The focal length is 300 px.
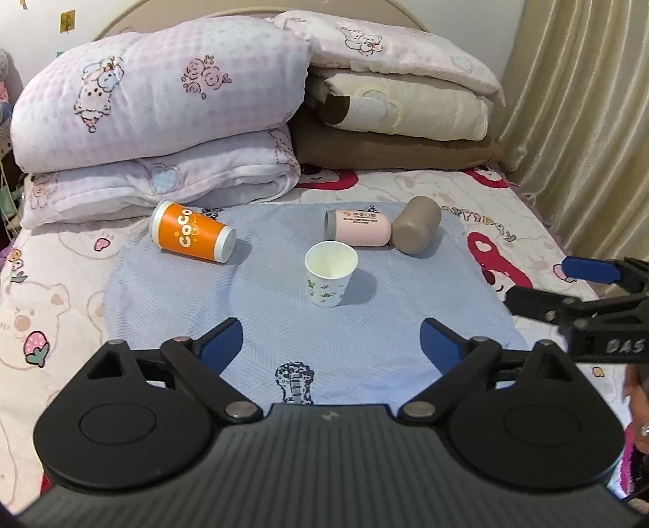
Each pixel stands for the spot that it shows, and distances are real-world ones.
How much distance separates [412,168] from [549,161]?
71.8 centimetres

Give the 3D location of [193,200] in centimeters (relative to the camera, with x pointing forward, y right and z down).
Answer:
(56.1, -26.7, -10.1)

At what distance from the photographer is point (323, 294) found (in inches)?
16.77

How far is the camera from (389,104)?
0.641 metres

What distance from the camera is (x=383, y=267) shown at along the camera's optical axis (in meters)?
0.525

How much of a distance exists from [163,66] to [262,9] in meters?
0.576

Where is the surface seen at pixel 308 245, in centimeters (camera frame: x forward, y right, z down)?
(54.1, -3.2, -0.8)

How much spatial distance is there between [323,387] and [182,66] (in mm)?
541

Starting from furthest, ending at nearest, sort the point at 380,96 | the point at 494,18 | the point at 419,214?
the point at 494,18, the point at 380,96, the point at 419,214

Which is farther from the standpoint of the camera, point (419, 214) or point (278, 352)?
point (419, 214)

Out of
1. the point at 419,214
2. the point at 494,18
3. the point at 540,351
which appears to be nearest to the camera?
the point at 540,351

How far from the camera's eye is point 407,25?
2.790ft

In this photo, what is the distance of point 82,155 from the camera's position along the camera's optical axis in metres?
0.402

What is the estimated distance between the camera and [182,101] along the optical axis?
0.424 m

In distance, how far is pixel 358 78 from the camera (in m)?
0.612

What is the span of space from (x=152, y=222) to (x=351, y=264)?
0.327m

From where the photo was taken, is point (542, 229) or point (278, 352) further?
point (542, 229)

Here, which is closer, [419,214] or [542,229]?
[419,214]

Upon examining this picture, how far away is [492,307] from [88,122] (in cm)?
79.7

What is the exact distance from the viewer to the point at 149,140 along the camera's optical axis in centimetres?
45.4

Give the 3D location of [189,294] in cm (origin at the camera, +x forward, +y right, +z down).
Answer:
(43.3, -21.3, 6.8)

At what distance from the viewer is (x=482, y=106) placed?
713 mm

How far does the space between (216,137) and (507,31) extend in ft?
4.466
